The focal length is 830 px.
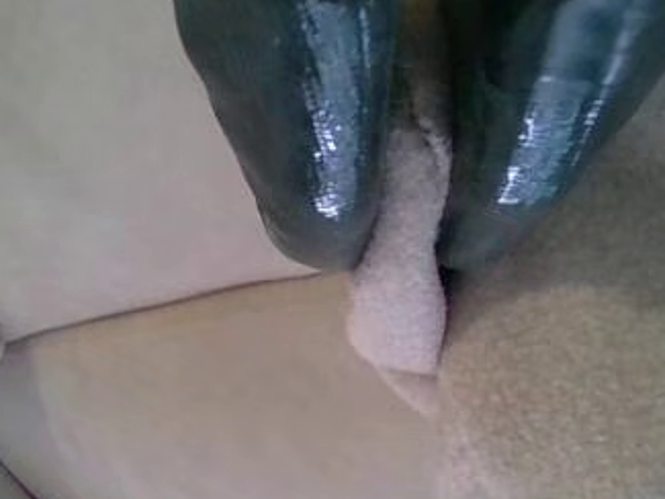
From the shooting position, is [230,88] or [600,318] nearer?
[230,88]

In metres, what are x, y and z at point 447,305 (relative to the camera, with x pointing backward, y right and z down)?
(-0.103, 0.014, 0.007)

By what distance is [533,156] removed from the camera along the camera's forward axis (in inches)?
2.69

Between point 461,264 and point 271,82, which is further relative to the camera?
point 461,264

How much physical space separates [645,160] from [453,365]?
0.110ft

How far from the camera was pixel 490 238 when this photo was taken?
0.08 meters

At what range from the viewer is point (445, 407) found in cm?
10.7

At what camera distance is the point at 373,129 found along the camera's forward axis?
2.65 inches

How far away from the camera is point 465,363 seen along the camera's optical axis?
10.4cm

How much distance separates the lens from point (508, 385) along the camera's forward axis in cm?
10.2

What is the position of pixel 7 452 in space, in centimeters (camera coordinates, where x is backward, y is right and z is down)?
(-84.3, -33.7, 21.1)

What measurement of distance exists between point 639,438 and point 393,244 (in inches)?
1.61

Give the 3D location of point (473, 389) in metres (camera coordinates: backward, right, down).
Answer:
(-0.104, 0.018, 0.018)

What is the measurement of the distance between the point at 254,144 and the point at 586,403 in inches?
2.19

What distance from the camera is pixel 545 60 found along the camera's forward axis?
0.202 ft

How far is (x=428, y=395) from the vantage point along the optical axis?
11.0cm

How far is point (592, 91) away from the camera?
0.06m

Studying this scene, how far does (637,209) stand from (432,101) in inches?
1.48
